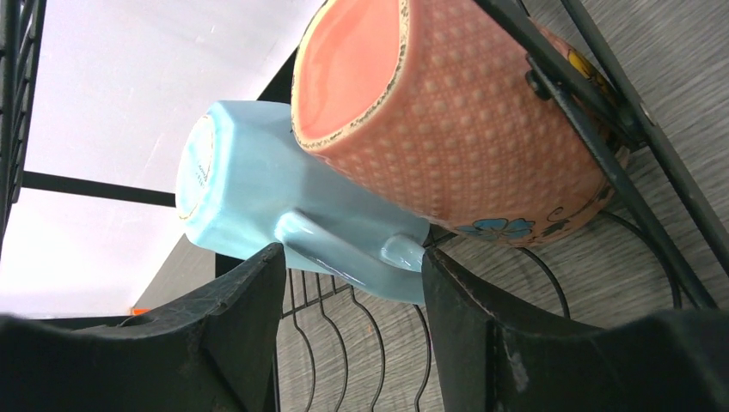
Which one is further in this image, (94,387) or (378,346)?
(378,346)

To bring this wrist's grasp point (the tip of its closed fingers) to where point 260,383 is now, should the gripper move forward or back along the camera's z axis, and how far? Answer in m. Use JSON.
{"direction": "back", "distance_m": 0.038}

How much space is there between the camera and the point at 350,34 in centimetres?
10.0

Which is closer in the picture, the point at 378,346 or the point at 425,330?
the point at 425,330

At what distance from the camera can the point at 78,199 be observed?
54.2cm

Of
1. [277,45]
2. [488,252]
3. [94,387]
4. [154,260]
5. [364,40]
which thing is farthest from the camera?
[154,260]

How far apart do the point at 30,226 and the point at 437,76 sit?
2.352ft

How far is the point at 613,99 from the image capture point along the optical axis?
11.2 centimetres

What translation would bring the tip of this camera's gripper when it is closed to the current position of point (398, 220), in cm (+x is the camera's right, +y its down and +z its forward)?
(2.0, -1.4, 2.0)

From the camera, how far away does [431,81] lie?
85 millimetres

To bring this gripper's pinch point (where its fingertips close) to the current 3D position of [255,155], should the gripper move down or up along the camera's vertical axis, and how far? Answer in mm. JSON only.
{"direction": "up", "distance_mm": 39}

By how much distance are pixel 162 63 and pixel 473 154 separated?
41.0cm

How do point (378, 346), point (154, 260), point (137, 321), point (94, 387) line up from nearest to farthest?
point (94, 387) < point (137, 321) < point (378, 346) < point (154, 260)

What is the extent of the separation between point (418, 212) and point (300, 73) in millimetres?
58

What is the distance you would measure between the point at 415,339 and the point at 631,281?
0.382ft

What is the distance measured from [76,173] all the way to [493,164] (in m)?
0.580

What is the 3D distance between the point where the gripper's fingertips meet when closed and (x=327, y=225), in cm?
1.7

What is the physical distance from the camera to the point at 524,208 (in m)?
0.120

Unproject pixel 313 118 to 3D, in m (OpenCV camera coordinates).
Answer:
(-0.013, -0.026, 0.106)

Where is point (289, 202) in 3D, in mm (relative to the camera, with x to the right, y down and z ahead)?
(-28, -3, 146)

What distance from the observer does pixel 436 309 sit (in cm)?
12.1

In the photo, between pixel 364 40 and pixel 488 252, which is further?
pixel 488 252

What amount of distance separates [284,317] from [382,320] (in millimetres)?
124

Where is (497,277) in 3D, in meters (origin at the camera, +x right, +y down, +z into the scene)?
(0.071, 0.035, 0.192)

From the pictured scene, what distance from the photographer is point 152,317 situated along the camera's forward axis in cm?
7.7

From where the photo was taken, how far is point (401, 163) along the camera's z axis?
0.325 feet

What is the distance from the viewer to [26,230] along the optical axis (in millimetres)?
576
